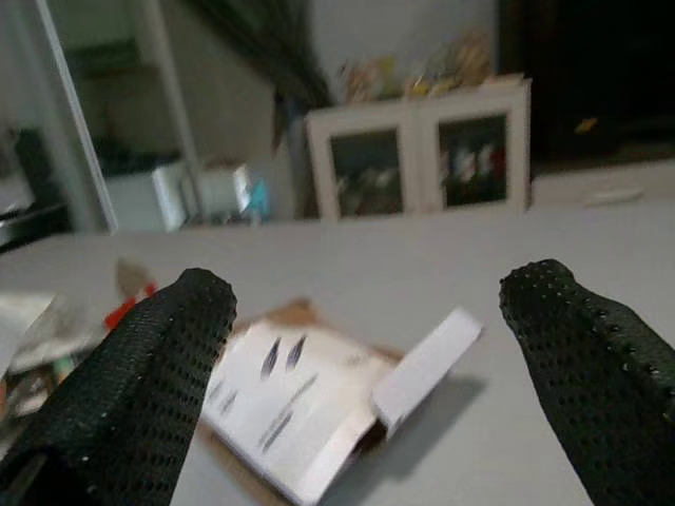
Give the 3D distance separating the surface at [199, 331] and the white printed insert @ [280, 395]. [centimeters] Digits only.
19.0
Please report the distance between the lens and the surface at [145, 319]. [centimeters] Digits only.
7.4
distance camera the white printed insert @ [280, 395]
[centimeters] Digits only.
25.8
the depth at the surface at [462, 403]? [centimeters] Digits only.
26.7
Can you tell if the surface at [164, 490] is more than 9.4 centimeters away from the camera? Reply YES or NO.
NO
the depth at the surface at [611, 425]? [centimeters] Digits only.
6.6
